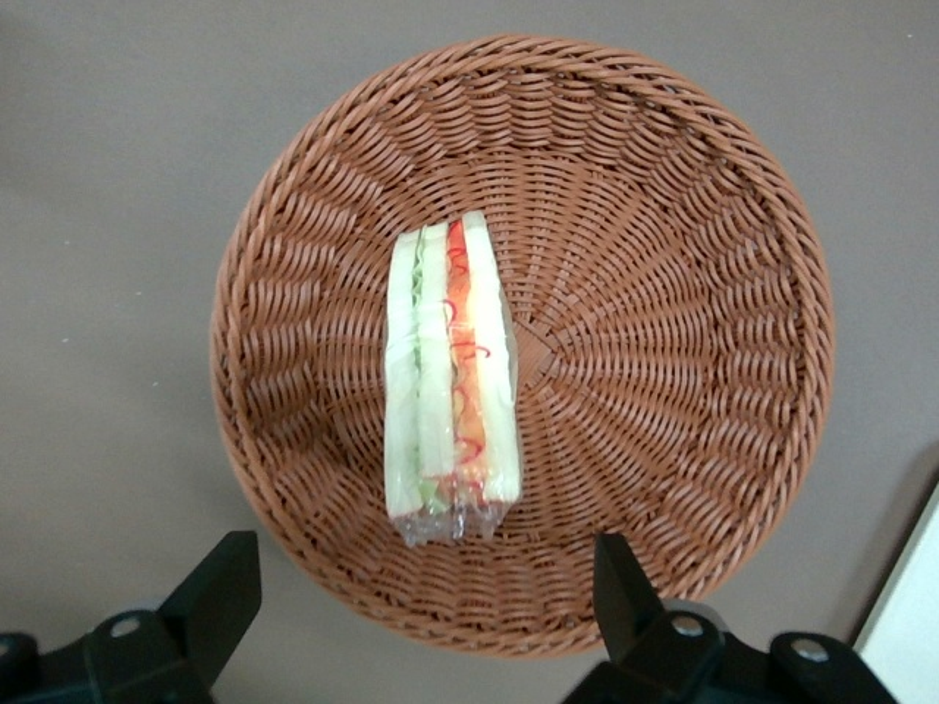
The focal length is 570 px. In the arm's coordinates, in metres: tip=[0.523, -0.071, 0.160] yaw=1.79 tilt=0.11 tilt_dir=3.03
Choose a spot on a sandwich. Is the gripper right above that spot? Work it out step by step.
Sandwich: pixel (448, 382)
Spot straight below the gripper: (434, 506)
Error right in the image: about 0.006 m
Error up in the image: about 0.041 m
Image right, in the arm's axes = (cos(yaw), sin(yaw)) = (cos(1.79), sin(1.79)) = (-0.217, 0.976)
Image up, in the arm's axes = (-sin(yaw), cos(yaw)) = (-0.976, -0.217)
Move = error right * image right + error up * image up = 0.006 * (-0.217, 0.976) + 0.041 * (-0.976, -0.217) = (-0.041, -0.003) m
New position = tip + move = (0.523, -0.071) + (-0.041, -0.003) = (0.482, -0.074) m
Length of the move = sqrt((-0.041)^2 + (-0.003)^2) = 0.041 m
Lined up (within 0.02 m)? 0.041 >= 0.02, so no
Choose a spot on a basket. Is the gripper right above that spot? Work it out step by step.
Basket: pixel (675, 352)
Spot straight below the gripper: (434, 506)
Error right in the image: about 0.128 m
Error up in the image: about 0.046 m
Image right, in the arm's axes = (cos(yaw), sin(yaw)) = (cos(1.79), sin(1.79)) = (-0.217, 0.976)
Image up, in the arm's axes = (-sin(yaw), cos(yaw)) = (-0.976, -0.217)
Move = error right * image right + error up * image up = 0.128 * (-0.217, 0.976) + 0.046 * (-0.976, -0.217) = (-0.073, 0.115) m
New position = tip + move = (0.523, -0.071) + (-0.073, 0.115) = (0.450, 0.044) m
Length of the move = sqrt((-0.073)^2 + 0.115^2) = 0.136 m
Lined up (within 0.02 m)? 0.136 >= 0.02, so no
